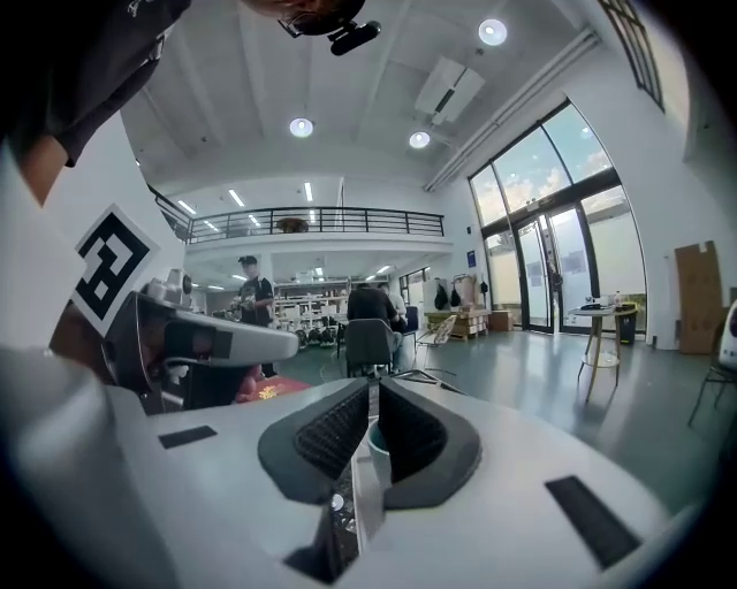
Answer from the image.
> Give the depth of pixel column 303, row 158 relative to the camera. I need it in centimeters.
Somewhere near 405.7 centimeters.
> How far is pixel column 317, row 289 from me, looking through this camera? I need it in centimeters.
I'd say 420.2 centimeters.
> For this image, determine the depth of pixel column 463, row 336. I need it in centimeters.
About 319.1 centimeters.
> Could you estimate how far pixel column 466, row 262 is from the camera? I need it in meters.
About 4.278 meters.
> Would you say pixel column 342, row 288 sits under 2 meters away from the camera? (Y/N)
N
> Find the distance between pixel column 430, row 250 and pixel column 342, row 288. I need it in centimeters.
Roughly 263.3 centimeters in a straight line.
